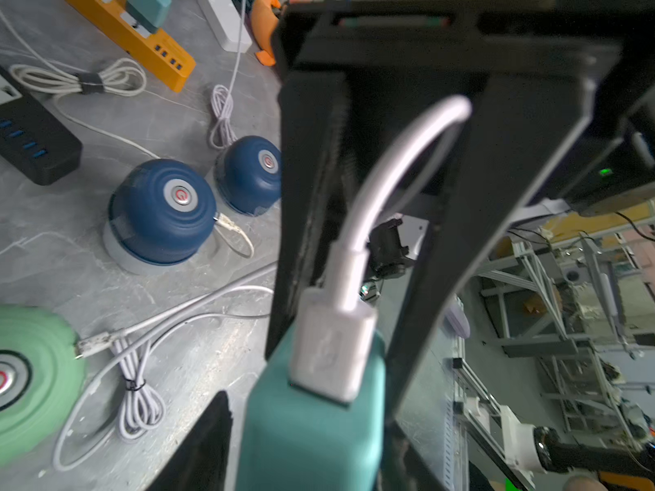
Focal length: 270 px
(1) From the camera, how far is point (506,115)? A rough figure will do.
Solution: 6 cm
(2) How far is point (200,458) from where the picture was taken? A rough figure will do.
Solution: 6 cm
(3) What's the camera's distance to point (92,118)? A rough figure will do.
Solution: 30 cm
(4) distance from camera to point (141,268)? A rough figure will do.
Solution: 26 cm
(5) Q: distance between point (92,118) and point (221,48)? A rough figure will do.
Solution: 30 cm
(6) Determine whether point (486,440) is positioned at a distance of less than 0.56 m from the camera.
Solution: no
